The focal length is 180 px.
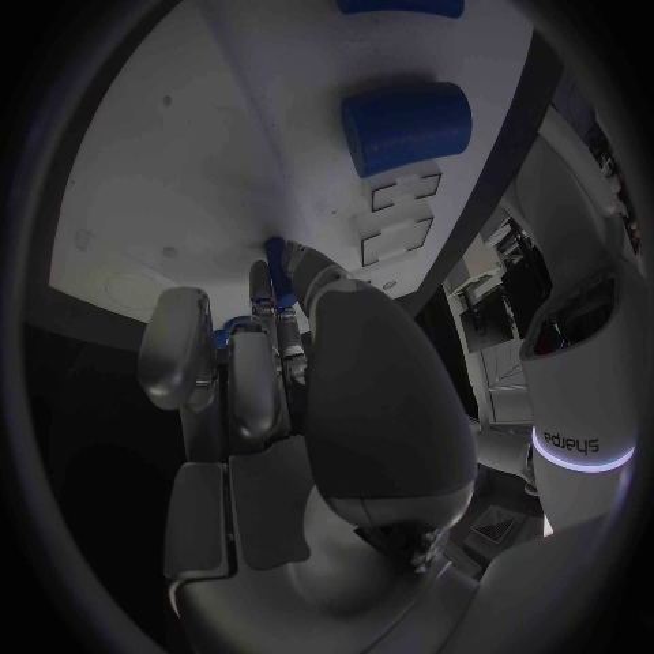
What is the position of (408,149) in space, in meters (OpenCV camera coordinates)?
(0.038, -0.064, 0.063)

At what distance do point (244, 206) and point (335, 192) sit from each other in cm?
6.3

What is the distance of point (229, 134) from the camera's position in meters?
0.056

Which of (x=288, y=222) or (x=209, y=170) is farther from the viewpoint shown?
(x=288, y=222)

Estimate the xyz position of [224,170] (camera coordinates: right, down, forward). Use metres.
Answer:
(-0.047, -0.060, 0.069)

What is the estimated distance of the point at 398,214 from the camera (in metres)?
0.127

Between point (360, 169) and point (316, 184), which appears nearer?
point (360, 169)

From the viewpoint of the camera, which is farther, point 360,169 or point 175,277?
point 175,277

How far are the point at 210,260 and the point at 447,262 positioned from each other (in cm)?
35.7

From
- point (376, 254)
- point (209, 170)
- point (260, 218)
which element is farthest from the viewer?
point (376, 254)

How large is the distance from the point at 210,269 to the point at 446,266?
0.371m

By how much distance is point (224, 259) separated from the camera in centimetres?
12.0

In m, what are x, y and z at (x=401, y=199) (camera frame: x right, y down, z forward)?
(0.058, -0.076, 0.117)

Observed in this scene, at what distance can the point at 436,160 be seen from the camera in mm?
100

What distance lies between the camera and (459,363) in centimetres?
131.6

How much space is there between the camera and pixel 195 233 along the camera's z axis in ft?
0.298

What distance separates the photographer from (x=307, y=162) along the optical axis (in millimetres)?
91

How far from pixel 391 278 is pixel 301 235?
6.85 inches

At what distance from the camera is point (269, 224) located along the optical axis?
0.108 metres

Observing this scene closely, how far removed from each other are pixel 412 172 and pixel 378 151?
58 millimetres

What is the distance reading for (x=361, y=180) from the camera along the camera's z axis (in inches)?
4.35

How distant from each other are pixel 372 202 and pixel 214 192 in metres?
0.100

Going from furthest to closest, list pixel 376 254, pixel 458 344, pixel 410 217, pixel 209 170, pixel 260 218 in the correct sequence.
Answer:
1. pixel 458 344
2. pixel 376 254
3. pixel 410 217
4. pixel 260 218
5. pixel 209 170
